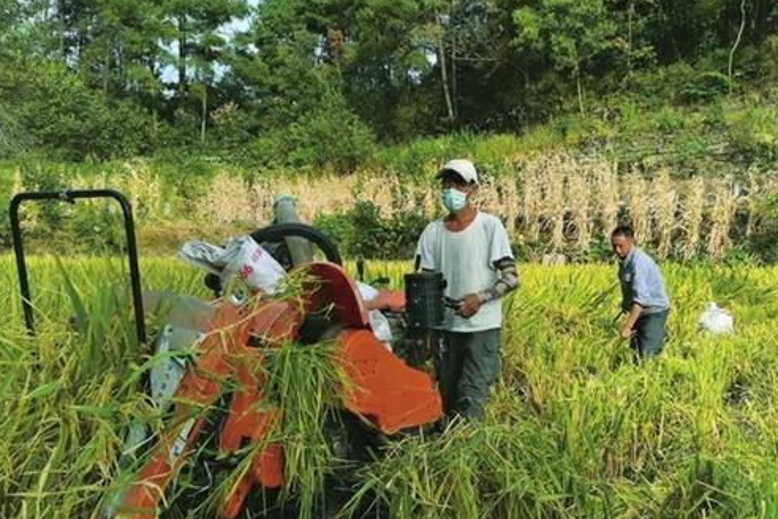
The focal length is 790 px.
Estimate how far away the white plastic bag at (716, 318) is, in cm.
549.6
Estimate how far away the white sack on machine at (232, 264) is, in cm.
228.1
